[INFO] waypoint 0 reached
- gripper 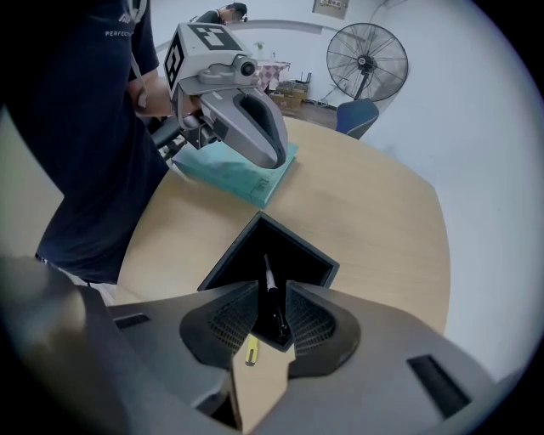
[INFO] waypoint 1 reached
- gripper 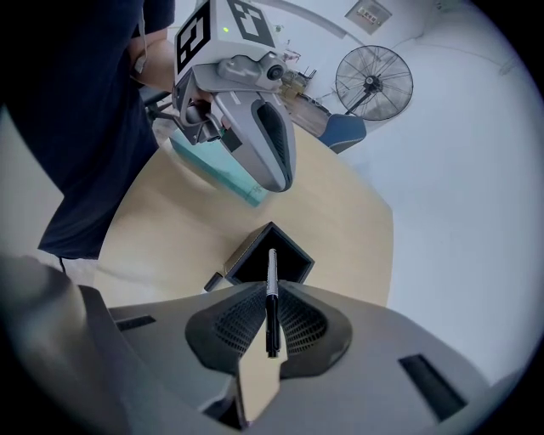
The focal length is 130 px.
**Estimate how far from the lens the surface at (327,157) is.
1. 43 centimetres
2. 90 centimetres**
1. 43 centimetres

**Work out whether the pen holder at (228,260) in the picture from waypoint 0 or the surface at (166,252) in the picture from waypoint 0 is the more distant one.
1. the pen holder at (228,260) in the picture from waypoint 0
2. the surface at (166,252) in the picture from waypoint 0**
2. the surface at (166,252) in the picture from waypoint 0

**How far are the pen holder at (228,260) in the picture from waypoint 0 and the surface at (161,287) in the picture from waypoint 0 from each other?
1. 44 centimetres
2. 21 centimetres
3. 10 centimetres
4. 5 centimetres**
2. 21 centimetres

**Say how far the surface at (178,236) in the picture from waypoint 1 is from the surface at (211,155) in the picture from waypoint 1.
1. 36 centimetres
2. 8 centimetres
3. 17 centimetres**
3. 17 centimetres

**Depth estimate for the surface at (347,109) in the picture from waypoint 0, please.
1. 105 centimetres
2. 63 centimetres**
2. 63 centimetres

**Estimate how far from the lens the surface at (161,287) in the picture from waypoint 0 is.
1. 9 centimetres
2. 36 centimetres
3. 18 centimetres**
3. 18 centimetres

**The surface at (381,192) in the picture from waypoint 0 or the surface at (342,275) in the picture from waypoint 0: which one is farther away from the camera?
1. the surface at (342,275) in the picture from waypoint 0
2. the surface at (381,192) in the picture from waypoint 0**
2. the surface at (381,192) in the picture from waypoint 0

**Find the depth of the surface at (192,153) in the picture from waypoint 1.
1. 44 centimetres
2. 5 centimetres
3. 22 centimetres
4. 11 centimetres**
3. 22 centimetres

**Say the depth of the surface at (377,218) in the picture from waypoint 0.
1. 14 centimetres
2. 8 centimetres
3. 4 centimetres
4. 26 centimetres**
4. 26 centimetres

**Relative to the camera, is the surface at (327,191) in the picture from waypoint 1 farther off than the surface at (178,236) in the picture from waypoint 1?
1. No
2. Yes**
2. Yes

